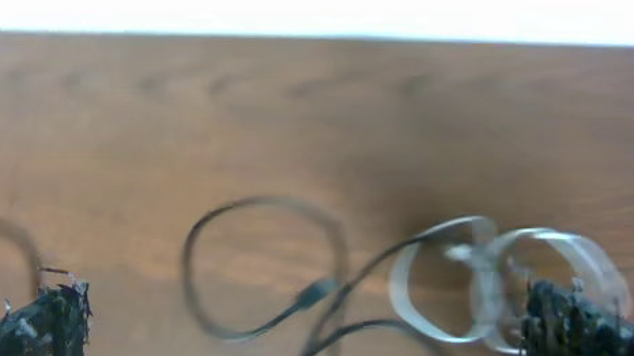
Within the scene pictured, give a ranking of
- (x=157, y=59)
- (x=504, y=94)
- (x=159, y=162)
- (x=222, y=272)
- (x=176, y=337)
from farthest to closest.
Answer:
1. (x=157, y=59)
2. (x=504, y=94)
3. (x=159, y=162)
4. (x=222, y=272)
5. (x=176, y=337)

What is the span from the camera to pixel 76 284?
1.446 feet

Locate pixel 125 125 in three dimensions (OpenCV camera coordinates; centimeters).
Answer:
(-24.3, -6.7, 54.6)

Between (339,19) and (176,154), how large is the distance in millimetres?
267

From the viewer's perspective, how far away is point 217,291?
17.17 inches

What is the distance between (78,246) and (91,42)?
330mm

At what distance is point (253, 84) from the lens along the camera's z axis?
577mm

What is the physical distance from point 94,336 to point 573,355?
0.442m

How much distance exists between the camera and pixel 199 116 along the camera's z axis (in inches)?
21.71

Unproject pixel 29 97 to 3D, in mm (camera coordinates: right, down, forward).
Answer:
(-393, -111, 577)

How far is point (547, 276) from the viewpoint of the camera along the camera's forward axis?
43.8 centimetres

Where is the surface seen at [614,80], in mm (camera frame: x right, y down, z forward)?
(372, -123, 566)

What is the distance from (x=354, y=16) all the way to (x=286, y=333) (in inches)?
15.26

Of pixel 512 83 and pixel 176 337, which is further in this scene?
pixel 512 83

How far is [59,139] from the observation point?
538 mm

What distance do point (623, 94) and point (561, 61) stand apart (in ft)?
0.268

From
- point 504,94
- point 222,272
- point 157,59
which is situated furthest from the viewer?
point 157,59

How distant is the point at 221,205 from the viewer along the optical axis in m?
0.486

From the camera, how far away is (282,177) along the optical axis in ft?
1.652

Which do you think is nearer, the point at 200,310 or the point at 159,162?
the point at 200,310

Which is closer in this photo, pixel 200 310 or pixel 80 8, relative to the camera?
pixel 200 310

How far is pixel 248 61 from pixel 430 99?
0.248 metres

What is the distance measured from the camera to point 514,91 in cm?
56.1
